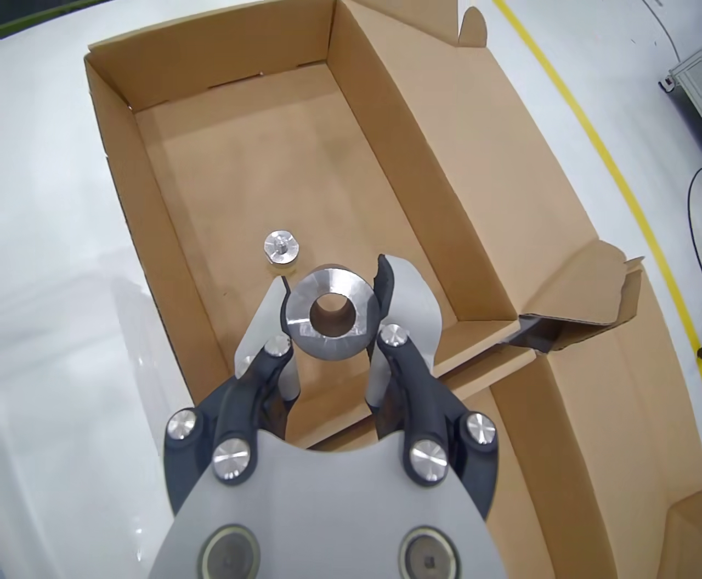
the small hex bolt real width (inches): 1
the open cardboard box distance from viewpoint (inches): 9
